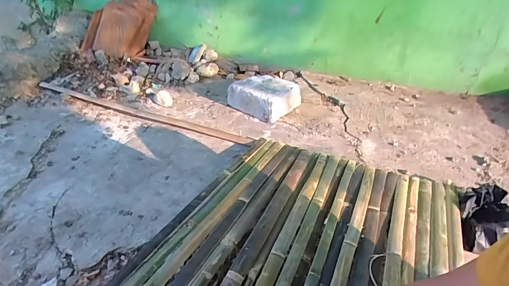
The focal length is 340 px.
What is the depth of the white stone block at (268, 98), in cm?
132.2
